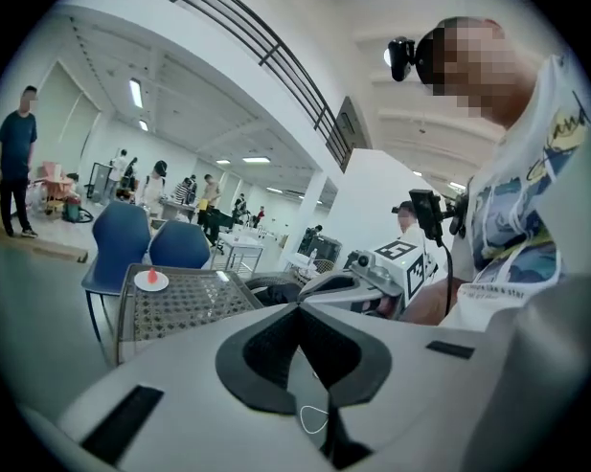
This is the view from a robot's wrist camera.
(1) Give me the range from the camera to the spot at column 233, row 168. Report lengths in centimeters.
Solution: approximately 545.0cm
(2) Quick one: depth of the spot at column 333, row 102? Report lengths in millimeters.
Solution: approximately 2693mm
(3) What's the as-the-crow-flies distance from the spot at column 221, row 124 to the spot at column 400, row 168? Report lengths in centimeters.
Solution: approximately 423.6cm
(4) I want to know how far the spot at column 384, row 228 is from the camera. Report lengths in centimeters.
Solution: approximately 285.2cm
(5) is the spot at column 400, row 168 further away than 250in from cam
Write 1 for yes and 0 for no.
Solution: 0
